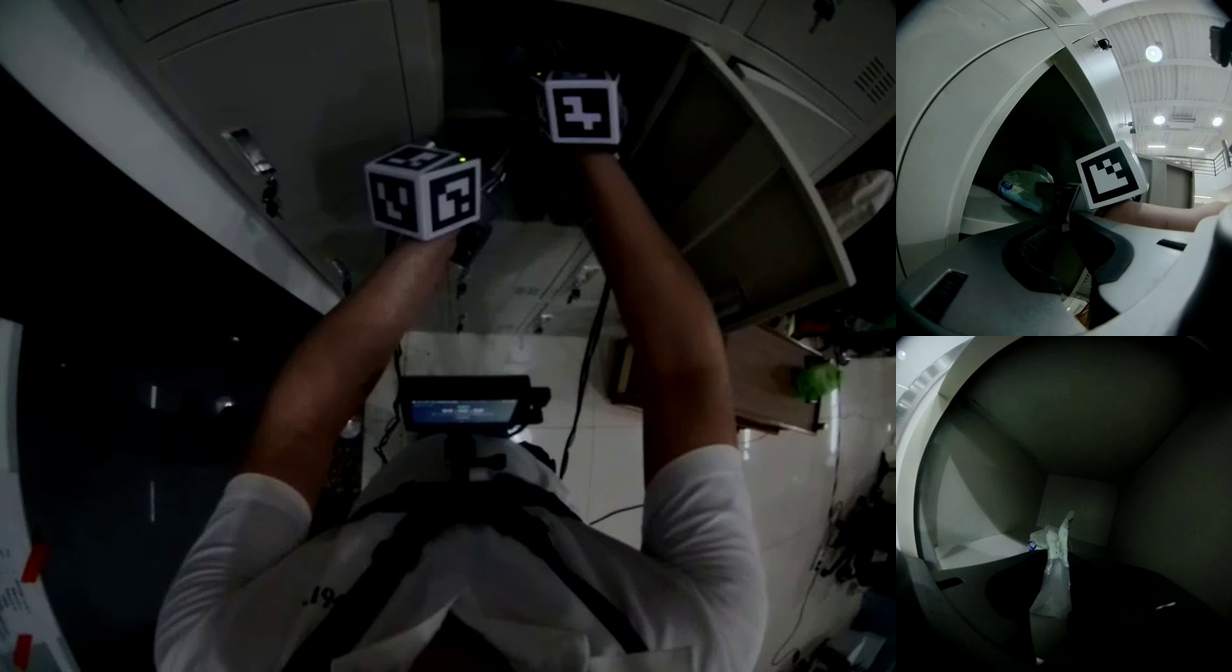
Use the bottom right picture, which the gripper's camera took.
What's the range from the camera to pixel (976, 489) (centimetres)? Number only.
14
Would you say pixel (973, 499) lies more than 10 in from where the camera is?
No
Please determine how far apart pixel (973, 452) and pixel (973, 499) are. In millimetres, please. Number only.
85
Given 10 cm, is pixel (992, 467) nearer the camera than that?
No
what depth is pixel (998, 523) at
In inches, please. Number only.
8
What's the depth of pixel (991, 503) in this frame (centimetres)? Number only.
18
